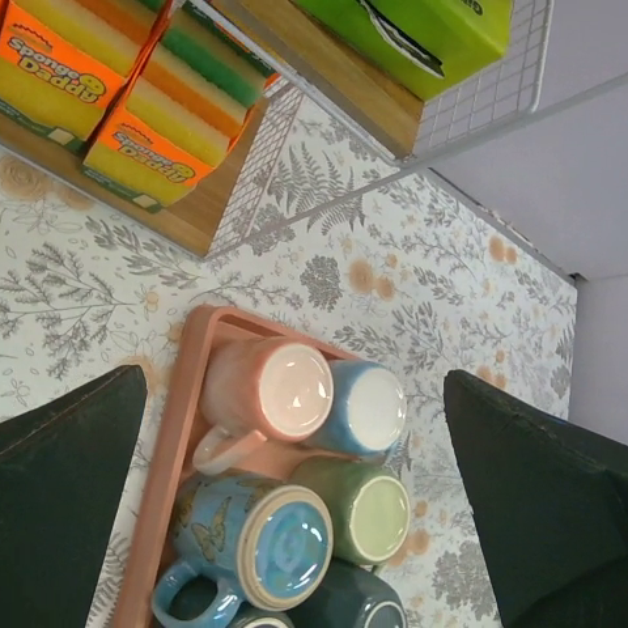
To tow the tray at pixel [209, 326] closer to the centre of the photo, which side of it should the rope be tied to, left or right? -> Right
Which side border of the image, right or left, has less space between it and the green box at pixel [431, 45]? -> Right
